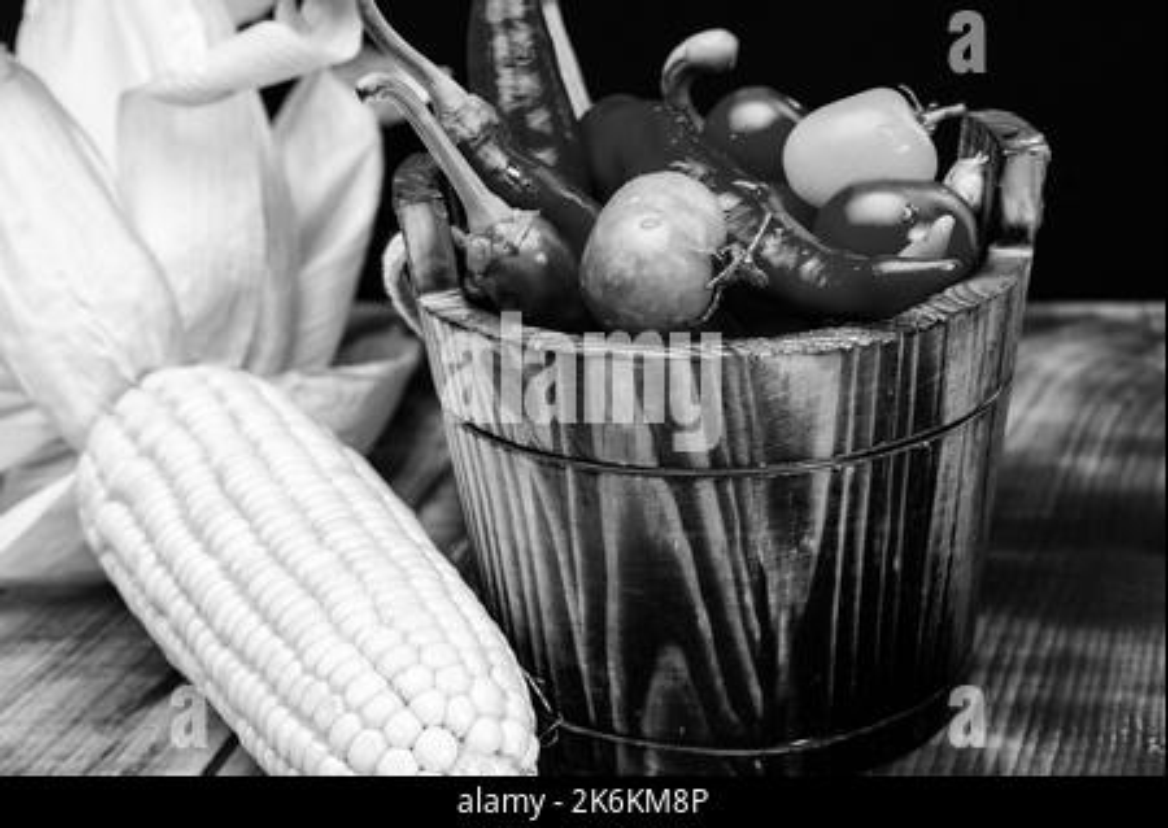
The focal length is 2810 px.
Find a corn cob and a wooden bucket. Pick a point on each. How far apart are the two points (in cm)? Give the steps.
Corn cob: pixel (297, 585), depth ≈ 67.3 cm
Wooden bucket: pixel (743, 517), depth ≈ 63.9 cm
Offset across the image ≈ 10.7 cm
Depth offset = 67.3 - 63.9 = 3.4 cm
Straight-line distance = √(offset across the image² + depth offset²) = √(10.7² + 3.4²) = 11.2 cm
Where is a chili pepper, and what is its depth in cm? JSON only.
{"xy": [761, 221], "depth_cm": 67.7}
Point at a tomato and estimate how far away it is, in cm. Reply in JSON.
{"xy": [863, 144], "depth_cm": 68.8}
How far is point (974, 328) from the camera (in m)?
0.64
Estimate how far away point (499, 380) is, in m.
0.64
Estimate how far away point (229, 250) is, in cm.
78.1
